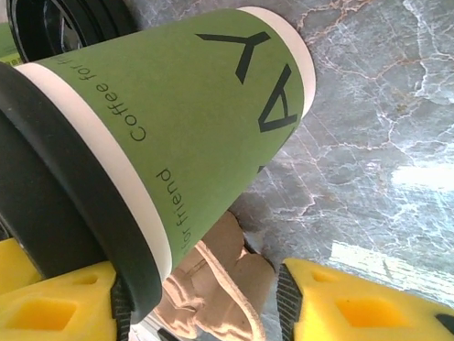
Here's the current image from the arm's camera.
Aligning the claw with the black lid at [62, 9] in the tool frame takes 0.079 meters left and 0.051 meters up.
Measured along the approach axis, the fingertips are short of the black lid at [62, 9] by 0.134 meters.
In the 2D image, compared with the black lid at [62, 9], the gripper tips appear lower.
